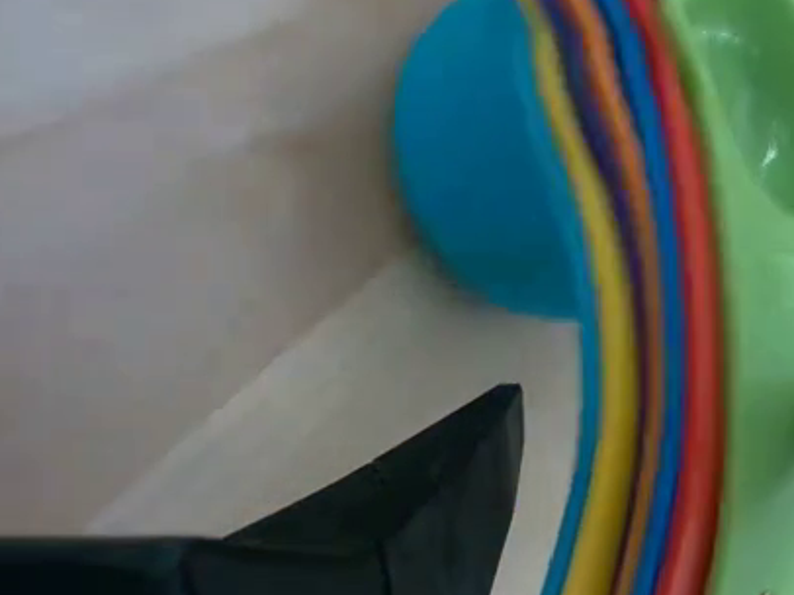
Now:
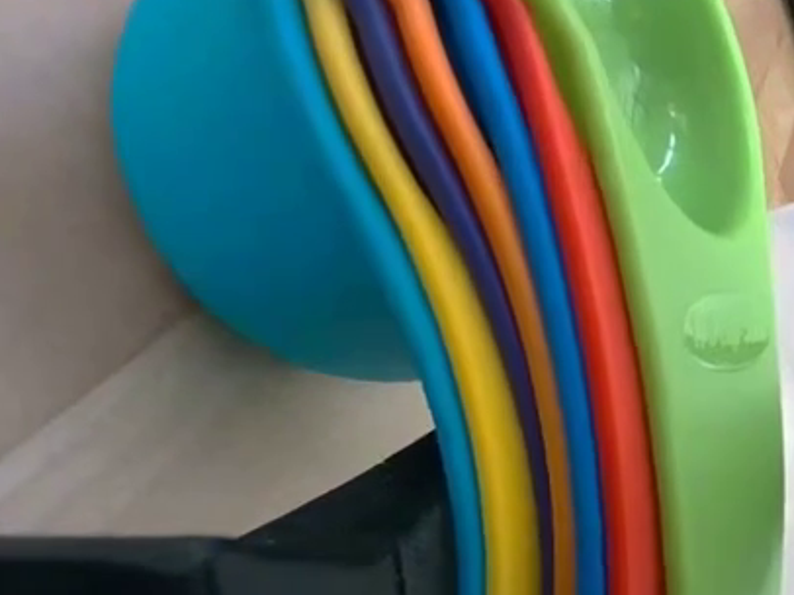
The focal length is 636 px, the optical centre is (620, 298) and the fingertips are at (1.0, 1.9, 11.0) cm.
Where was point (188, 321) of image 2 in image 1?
[413, 251]
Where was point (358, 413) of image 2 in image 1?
[529, 343]
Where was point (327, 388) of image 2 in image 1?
[507, 321]
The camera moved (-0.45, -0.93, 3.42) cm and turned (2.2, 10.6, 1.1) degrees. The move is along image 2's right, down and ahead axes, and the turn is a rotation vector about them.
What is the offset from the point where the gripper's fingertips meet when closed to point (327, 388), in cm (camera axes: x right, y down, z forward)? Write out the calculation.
Match in image 1: (507, 321)
Lens distortion: small
Corrected for the turn = (507, 321) rotated by (-2.2, -10.6, -1.1) degrees = (380, 351)
Shift in x = 380 - 327 = 53 px
Pixels from centre = 380 - 620 = -240 px
Depth = (focal length * move right - pixels from centre * move ahead) / shift = (636 * (-0.45) - (-240) * 3.42) / 53 = (-286.2 - (-820.8)) / 53 = 534.6 / 53 = 10.1 cm
Right of the camera = (x - centre x) * depth / focal length = (327 - 620) * 10.1 / 636 = -4.7 cm
Down from the camera = (y - centre y) * depth / focal length = (388 - 298) * 10.1 / 636 = 1.4 cm
Offset = (right, down, depth) - fingertips = (-4.7, 1.4, 10.1) - (1.0, 1.9, 11.0) = (-5.7, -0.5, -0.9) cm
Would closing now pinch that exact spot? no
